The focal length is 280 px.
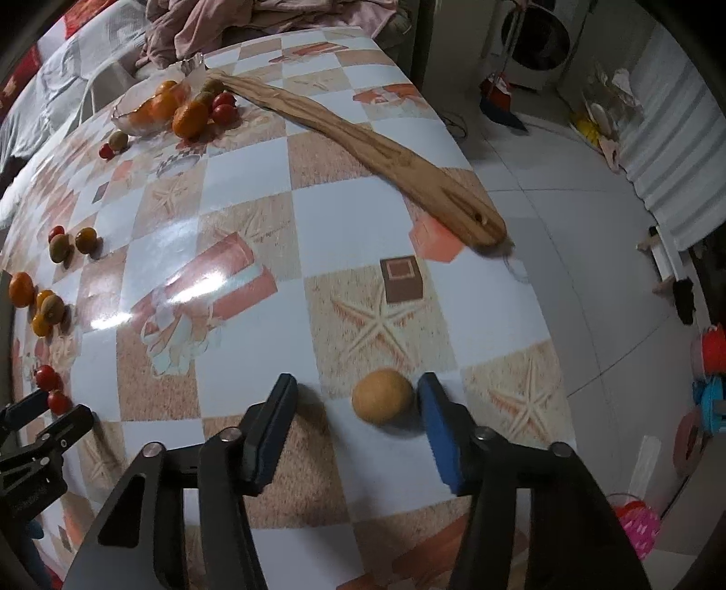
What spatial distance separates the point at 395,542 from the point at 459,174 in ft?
0.732

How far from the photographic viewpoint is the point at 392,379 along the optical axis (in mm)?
108

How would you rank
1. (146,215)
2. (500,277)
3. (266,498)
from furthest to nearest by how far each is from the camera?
(146,215) > (500,277) > (266,498)

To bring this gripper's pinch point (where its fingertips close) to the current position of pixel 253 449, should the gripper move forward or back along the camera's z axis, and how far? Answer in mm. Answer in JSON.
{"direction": "back", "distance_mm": 58}

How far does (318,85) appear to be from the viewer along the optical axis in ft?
0.687

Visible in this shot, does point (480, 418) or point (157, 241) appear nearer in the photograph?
point (480, 418)

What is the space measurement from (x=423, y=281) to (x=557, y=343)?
851mm

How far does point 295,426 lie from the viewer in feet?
0.395

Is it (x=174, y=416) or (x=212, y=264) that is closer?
(x=174, y=416)

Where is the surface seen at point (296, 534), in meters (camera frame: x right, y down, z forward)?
(-0.029, 0.110, 0.102)

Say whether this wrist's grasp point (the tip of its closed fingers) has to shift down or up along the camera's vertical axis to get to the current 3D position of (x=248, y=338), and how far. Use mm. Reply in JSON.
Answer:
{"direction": "up", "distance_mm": 22}

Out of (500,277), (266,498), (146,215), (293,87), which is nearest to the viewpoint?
(266,498)

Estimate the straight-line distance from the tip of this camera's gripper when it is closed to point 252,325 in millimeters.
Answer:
62

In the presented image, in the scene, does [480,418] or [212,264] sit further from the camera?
[212,264]

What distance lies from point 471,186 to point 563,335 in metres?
0.839

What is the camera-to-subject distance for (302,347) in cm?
13.2

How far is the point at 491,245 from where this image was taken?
0.458 ft

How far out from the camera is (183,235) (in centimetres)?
15.4

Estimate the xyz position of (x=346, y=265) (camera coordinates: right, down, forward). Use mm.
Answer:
(-5, -23, 146)

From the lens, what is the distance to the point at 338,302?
0.458 ft

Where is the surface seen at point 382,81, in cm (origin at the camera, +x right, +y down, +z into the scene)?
(2.6, -22.7, 20.8)

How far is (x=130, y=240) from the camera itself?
156 mm

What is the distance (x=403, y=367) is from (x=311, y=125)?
0.603 feet

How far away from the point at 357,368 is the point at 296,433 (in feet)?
0.140

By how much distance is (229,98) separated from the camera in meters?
0.185

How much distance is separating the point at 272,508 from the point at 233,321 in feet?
0.324

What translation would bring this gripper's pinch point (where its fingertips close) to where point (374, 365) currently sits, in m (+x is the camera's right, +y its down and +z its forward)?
(0.007, -0.010, 0.000)
